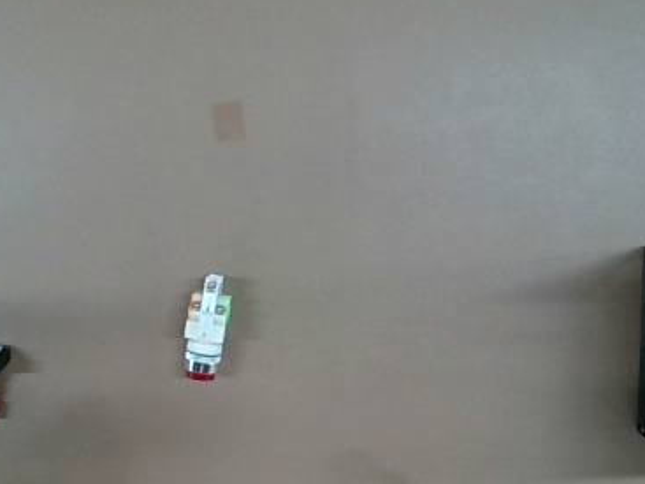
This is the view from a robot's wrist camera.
I want to know how far the surface at (95, 243) is from the surface at (308, 444). No need to be exact.
=> 10 in.
Measure the straight-line distance from the surface at (236, 196) to the surface at (28, 337). No need to be exact.
=> 8 in.
Say the depth of the surface at (308, 444). No need to be exact.
=> 22 in.
